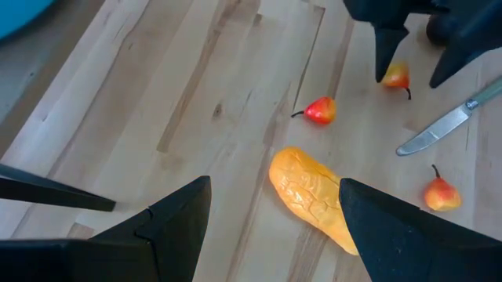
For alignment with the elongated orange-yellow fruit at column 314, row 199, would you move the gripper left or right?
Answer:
Right
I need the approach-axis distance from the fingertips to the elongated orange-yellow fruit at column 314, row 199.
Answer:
About 9.7 cm
